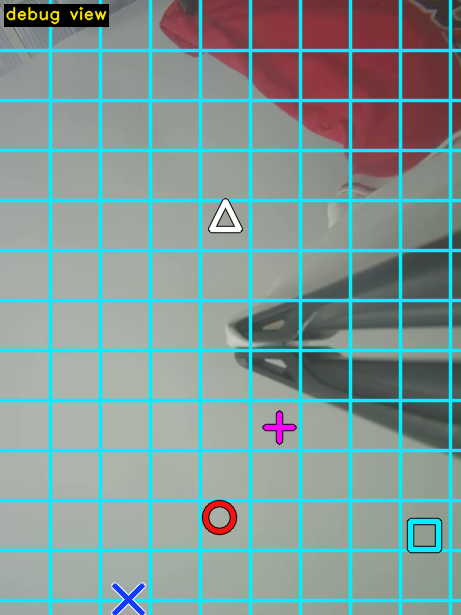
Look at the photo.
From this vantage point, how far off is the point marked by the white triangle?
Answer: 670 millimetres.
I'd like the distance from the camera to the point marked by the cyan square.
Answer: 520 millimetres.
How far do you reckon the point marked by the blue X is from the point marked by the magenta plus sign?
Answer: 440 millimetres.
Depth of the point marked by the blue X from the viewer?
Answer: 542 millimetres.
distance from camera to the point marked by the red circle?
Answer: 562 millimetres.
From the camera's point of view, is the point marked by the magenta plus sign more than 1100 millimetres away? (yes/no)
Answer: No.
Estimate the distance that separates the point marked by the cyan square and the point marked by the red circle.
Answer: 363 millimetres.
